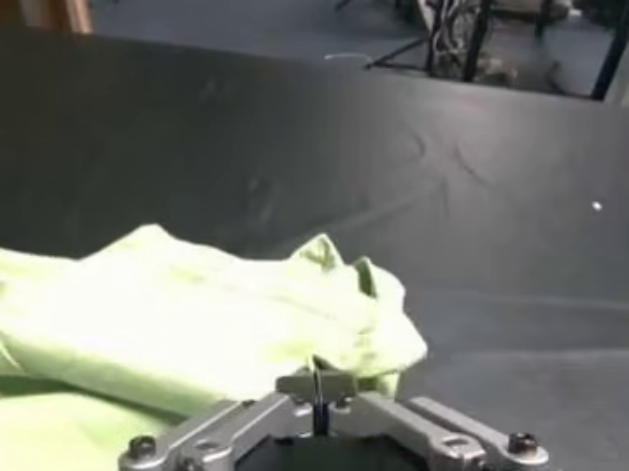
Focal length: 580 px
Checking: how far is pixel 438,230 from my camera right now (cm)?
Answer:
It's 38 cm away.
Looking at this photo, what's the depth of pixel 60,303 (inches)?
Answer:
Around 10 in.
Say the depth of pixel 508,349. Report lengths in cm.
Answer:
Roughly 31 cm.
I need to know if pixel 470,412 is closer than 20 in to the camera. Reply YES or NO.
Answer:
YES.
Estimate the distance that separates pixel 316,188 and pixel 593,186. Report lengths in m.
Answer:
0.21 m
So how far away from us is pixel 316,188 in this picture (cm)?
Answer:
Somewhere near 41 cm.
